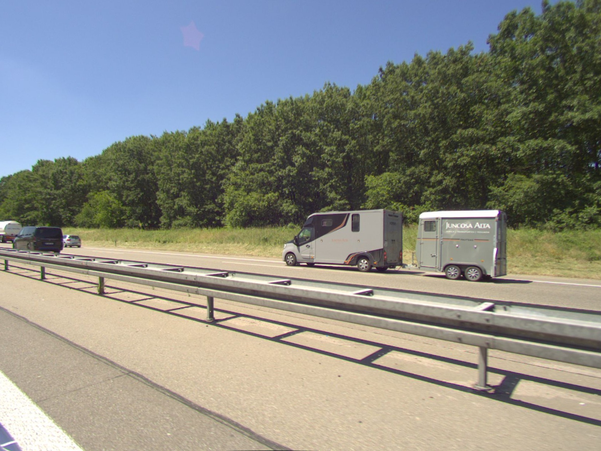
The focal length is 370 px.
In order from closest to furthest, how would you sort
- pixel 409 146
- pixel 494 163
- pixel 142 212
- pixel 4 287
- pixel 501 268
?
pixel 4 287
pixel 501 268
pixel 494 163
pixel 409 146
pixel 142 212

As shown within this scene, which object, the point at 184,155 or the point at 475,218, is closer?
the point at 475,218

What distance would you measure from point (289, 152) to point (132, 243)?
23.4 m

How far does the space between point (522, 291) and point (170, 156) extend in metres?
63.4

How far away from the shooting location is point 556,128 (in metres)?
31.9

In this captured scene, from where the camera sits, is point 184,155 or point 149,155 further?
point 149,155

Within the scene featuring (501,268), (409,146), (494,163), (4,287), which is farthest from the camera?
(409,146)

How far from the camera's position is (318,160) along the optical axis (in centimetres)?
5112

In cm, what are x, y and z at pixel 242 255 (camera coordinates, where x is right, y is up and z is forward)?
(-512, -251, 3234)

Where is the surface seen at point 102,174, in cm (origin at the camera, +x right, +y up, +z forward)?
(-4139, 1030, 7563)

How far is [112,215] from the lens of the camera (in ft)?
235

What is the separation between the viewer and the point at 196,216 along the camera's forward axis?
57.4 meters

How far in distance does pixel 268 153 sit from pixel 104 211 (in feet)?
127

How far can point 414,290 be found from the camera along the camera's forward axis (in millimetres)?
11225

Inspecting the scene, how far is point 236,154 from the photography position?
5826 cm

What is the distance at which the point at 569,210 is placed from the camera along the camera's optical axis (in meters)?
28.3

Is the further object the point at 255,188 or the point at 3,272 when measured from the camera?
the point at 255,188

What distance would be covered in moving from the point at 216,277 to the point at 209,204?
4553 centimetres

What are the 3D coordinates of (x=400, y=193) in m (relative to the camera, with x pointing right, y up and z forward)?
(10.03, 3.16, 38.78)

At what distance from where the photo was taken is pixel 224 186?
55.9 metres

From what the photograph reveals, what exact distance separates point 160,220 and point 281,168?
28543 millimetres

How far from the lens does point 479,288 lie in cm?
1224

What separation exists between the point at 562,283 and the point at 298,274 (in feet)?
33.2
